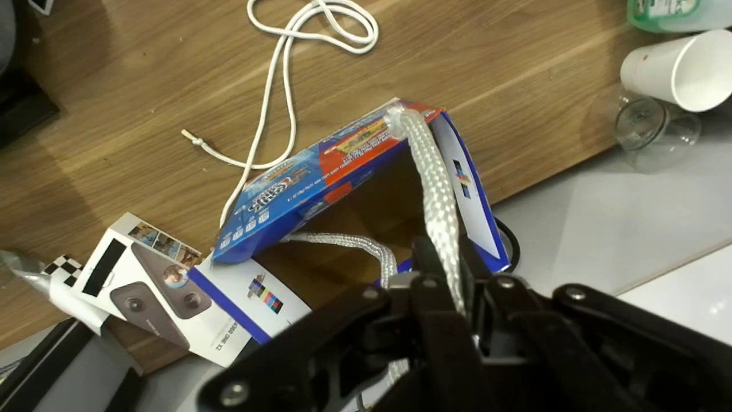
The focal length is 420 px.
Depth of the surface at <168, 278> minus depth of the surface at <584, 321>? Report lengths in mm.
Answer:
by 433mm
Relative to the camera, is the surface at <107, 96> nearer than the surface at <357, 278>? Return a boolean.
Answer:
true
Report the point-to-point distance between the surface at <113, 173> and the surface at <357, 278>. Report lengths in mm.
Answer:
My estimate is 359mm.
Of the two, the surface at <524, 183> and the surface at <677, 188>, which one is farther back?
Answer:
The surface at <524, 183>, by depth.
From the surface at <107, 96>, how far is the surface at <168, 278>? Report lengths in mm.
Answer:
The distance is about 238mm.
